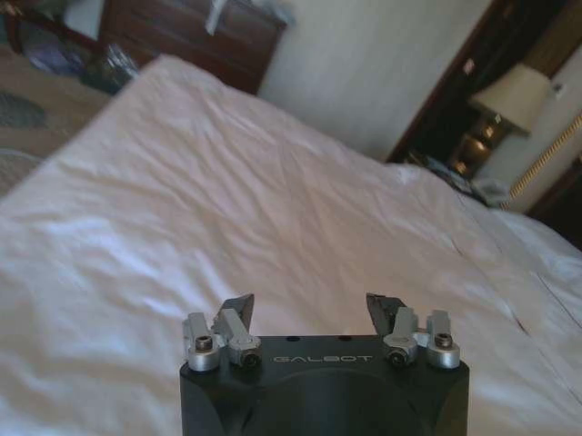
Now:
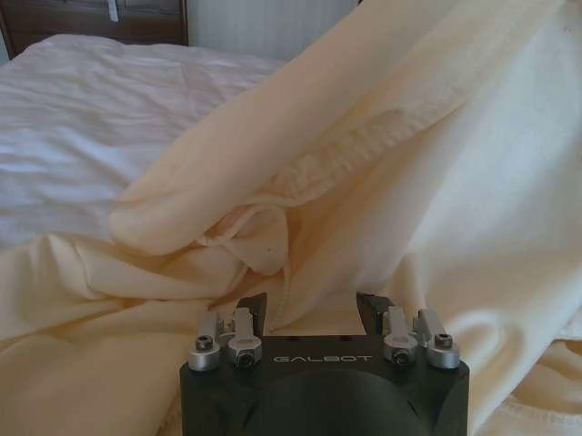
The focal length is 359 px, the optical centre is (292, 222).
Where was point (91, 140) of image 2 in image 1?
[223, 280]
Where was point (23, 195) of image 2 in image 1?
[171, 361]
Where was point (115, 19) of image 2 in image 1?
[211, 32]
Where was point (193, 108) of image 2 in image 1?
[297, 234]
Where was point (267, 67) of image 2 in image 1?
[346, 166]
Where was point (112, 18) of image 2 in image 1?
[208, 30]
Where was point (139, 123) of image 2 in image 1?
[257, 253]
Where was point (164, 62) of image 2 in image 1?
[262, 132]
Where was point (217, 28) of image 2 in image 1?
[293, 69]
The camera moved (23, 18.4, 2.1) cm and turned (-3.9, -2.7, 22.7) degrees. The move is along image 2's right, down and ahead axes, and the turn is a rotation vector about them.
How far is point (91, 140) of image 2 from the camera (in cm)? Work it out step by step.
Same point in image 1: (223, 280)
Lens distortion: small
Corrected for the turn = (223, 280) rotated by (3.9, 2.7, -22.7) degrees = (263, 274)
Shift in x = 263 − 91 = 172 px
Pixels from centre = 263 − 292 = -29 px
Depth = (focal length × move right − pixels from centre × move ahead) ÷ shift = (359 × 23 − (-29) × 2.1) ÷ 172 = (8257 − (-60.9)) ÷ 172 = 8317.9 ÷ 172 = 48.4 cm
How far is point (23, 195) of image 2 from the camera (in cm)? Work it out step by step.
Same point in image 1: (171, 361)
Lens distortion: small
Corrected for the turn = (171, 361) rotated by (3.9, 2.7, -22.7) degrees = (248, 364)
Shift in x = 248 − 23 = 225 px
Pixels from centre = 248 − 292 = -44 px
Depth = (focal length × move right − pixels from centre × move ahead) ÷ shift = (359 × 23 − (-44) × 2.1) ÷ 225 = (8257 − (-92.4)) ÷ 225 = 8349.4 ÷ 225 = 37.1 cm
